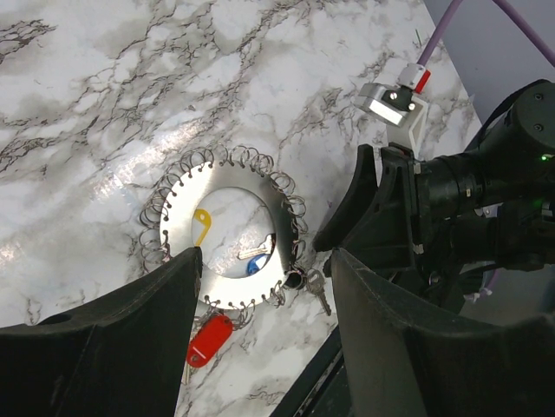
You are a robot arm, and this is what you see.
What is the depth value of pixel (349, 279)?
11.3 centimeters
what is distance of pixel (420, 307) to the camera
8.3 centimeters
Estimate the camera's range to pixel (466, 16).
58.4 centimeters
Quick one: depth of pixel (179, 208)?
29.8 centimeters
Find the distance between pixel (62, 226) and the camera.
24.9 centimeters
How much is the distance from pixel (541, 139) to pixel (349, 279)?
21.6 centimeters
Tell me the distance from the camera to pixel (35, 202).
24.2 centimeters
Range to pixel (541, 139)?
23.7 centimeters
